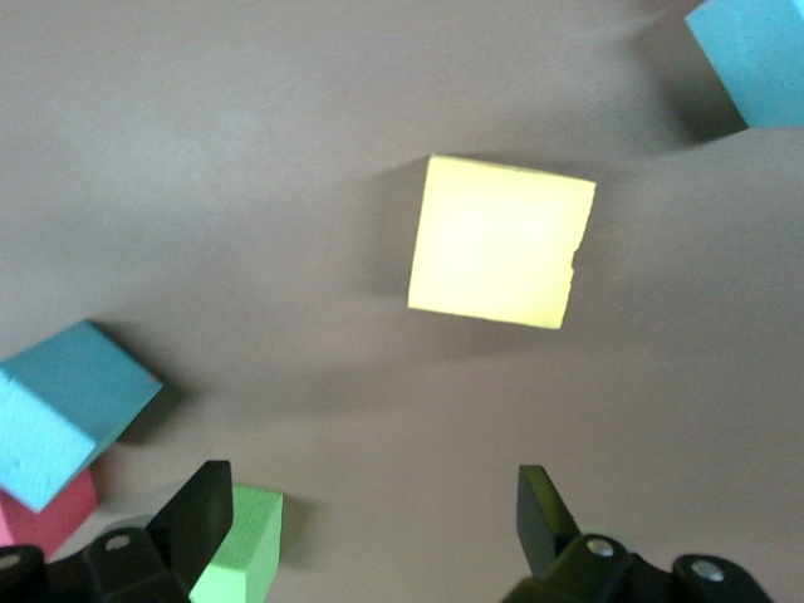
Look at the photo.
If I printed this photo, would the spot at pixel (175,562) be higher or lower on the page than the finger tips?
The spot at pixel (175,562) is lower in the photo.
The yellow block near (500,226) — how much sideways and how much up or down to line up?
Just 4.6 cm to the right and 9.1 cm up.
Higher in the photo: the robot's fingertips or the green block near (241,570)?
The robot's fingertips are higher in the photo.
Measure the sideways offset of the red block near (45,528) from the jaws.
Approximately 19.8 cm to the left.
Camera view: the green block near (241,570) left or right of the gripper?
Pretty sure it's left.
